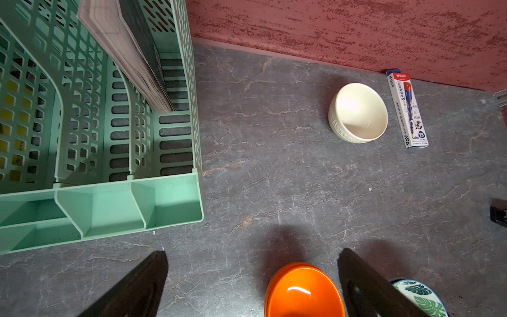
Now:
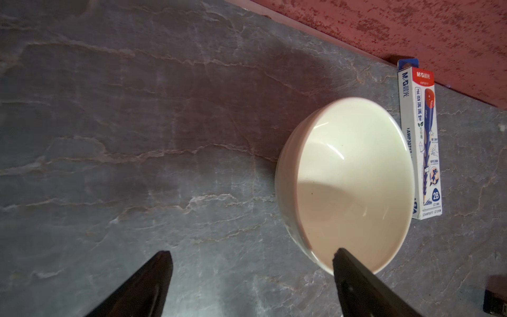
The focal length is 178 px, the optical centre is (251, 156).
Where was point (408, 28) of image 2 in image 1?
[385, 56]
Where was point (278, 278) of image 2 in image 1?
[334, 163]
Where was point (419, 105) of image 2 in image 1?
[400, 89]
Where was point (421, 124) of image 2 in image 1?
[404, 99]
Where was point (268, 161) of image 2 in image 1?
[324, 116]
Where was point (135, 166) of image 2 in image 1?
[278, 115]
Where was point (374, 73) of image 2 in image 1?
[372, 78]
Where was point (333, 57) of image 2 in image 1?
[348, 74]
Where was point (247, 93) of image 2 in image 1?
[312, 91]
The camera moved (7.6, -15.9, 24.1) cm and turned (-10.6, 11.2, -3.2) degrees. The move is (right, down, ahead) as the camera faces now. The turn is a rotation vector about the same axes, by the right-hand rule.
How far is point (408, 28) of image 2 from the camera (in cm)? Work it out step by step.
Match in image 1: (385, 56)
Lens distortion: small, but non-square pixels can throw off triangulation
Depth ≈ 21.0 cm
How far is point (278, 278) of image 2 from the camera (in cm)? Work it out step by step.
Match in image 1: (334, 163)
Lens distortion: small, but non-square pixels can throw off triangulation
Depth ≈ 16.5 cm
